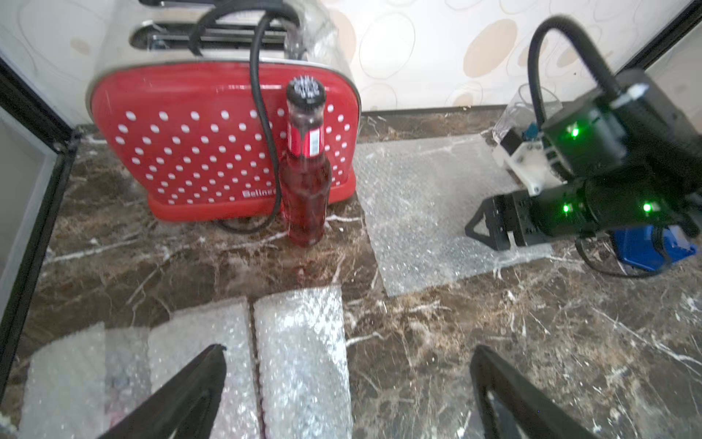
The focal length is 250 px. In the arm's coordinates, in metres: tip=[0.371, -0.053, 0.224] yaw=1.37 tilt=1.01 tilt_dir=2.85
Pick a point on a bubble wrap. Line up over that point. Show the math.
Bubble wrap: at (425, 180)
Going straight down, the gripper lands at: (324, 368)
Offset right in the image: about 0.168 m
Offset up in the image: about 0.272 m
Image right, in the arm's axes = (cos(yaw), sin(yaw)) = (cos(1.37), sin(1.37)) = (0.199, 0.980)
Image up, in the arm's axes = (-sin(yaw), cos(yaw)) = (-0.980, 0.199)
Move = offset right * image right + offset up * image up = 0.168 * (0.199, 0.980) + 0.272 * (-0.980, 0.199) = (-0.233, 0.219) m
Goal = tip + move = (0.371, -0.053) + (-0.233, 0.219) = (0.138, 0.166) m
Length of the move = sqrt((-0.233)^2 + 0.219^2) = 0.320 m
Lined up to begin with (within 0.02 m)? 0.320 >= 0.02, so no
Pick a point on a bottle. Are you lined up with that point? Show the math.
Bottle: at (305, 167)
Going straight down, the gripper lands at: (324, 368)
Offset right in the image: about -0.029 m
Offset up in the image: about 0.142 m
Image right, in the arm's axes = (cos(yaw), sin(yaw)) = (cos(1.37), sin(1.37)) = (0.199, 0.980)
Image up, in the arm's axes = (-sin(yaw), cos(yaw)) = (-0.980, 0.199)
Move = offset right * image right + offset up * image up = -0.029 * (0.199, 0.980) + 0.142 * (-0.980, 0.199) = (-0.145, 0.000) m
Goal = tip + move = (0.371, -0.053) + (-0.145, 0.000) = (0.226, -0.053) m
Length of the move = sqrt((-0.145)^2 + 0.000^2) = 0.145 m
Lined up (within 0.02 m)? 0.145 >= 0.02, so no
